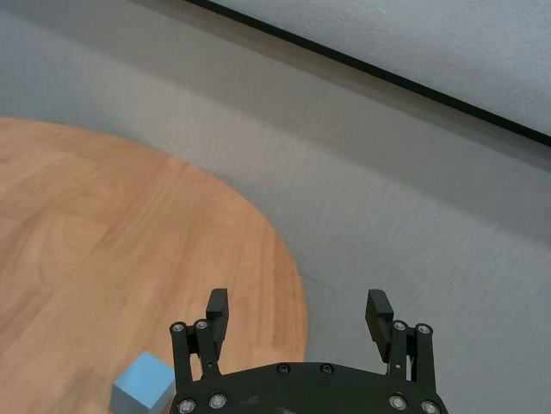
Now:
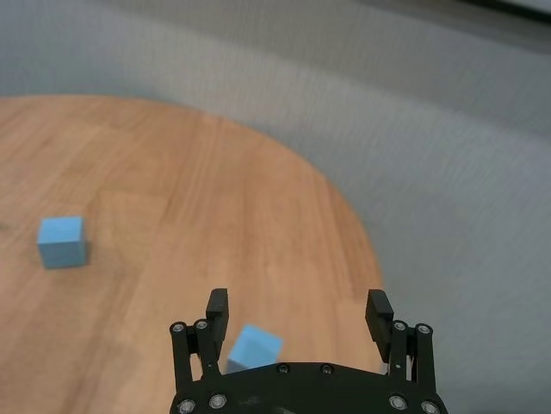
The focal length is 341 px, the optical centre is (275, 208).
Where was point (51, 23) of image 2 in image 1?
[44, 59]
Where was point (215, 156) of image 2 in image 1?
[171, 195]
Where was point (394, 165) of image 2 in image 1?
[346, 227]
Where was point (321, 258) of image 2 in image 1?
[250, 303]
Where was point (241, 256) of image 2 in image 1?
[167, 290]
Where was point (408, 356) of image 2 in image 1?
on the gripper
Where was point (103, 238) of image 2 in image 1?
[29, 254]
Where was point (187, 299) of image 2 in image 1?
[96, 324]
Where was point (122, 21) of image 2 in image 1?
[109, 65]
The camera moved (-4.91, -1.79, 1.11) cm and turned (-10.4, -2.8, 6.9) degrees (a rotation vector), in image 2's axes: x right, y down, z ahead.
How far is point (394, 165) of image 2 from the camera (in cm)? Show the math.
Match in image 1: (346, 227)
Lens distortion: small
With the camera's turn undone = (346, 227) rotated by (10.4, 2.8, -6.9) degrees = (362, 155)
Parallax in x = 362 − 394 = -32 px
Pixels from centre = 362 − 275 = 87 px
Depth = (focal length × move right − pixels from centre × move ahead) ÷ parallax = (341 × (-4.91) − 87 × 1.11) ÷ (-32) = (-1674.31 − 96.57) ÷ (-32) = -1770.88 ÷ (-32) = 55.3 cm
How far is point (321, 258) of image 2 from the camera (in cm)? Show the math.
Match in image 1: (250, 303)
Lens distortion: small
With the camera's turn undone = (250, 303) rotated by (10.4, 2.8, -6.9) degrees = (275, 240)
Parallax in x = 275 − 321 = -46 px
Pixels from centre = 275 − 275 = 0 px
Depth = (focal length × move right − pixels from centre × move ahead) ÷ parallax = (341 × (-4.91) − 0 × 1.11) ÷ (-46) = (-1674.31 − 0) ÷ (-46) = -1674.31 ÷ (-46) = 36.4 cm
